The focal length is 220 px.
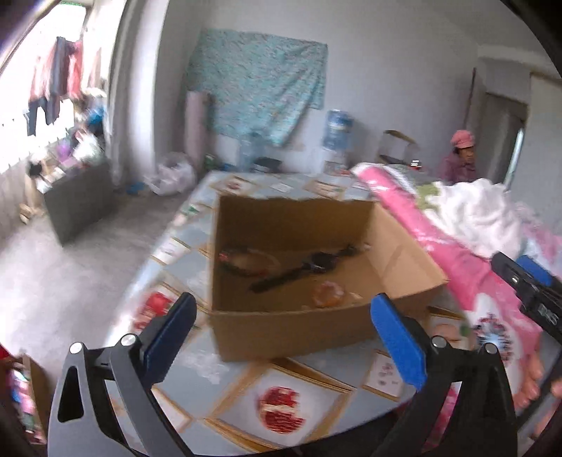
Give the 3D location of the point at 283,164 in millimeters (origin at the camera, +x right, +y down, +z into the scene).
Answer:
(24, -761, 2183)

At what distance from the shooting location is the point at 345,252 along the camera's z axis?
1.429ft

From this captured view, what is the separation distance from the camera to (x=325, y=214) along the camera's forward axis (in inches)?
15.61

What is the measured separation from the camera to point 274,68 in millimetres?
1580

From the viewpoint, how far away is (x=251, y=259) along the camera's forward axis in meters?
0.387

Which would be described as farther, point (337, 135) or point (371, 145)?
point (371, 145)

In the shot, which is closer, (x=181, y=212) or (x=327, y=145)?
(x=181, y=212)

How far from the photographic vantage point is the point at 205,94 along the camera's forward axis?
158.2 cm

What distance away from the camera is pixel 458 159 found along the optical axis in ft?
3.925

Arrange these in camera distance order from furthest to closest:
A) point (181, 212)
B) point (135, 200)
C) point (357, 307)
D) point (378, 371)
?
point (135, 200)
point (181, 212)
point (378, 371)
point (357, 307)

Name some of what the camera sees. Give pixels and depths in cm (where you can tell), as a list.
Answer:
- cardboard box (298, 326): 19.4 cm
- dark watch (316, 264): 38.3 cm
- teal cloth (259, 88): 169.4 cm
- beaded bracelet (245, 261)
- desk (281, 404): 19.4 cm

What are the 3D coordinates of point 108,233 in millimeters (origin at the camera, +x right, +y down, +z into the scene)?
(-1098, -19, 1050)

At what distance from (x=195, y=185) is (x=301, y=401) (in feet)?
5.930

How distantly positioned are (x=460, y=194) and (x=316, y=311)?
708 millimetres

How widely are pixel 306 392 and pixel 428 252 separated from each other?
1.546 ft

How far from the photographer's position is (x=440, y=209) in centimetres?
58.3

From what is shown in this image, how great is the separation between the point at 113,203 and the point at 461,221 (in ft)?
6.402

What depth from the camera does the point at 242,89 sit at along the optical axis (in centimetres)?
169.2
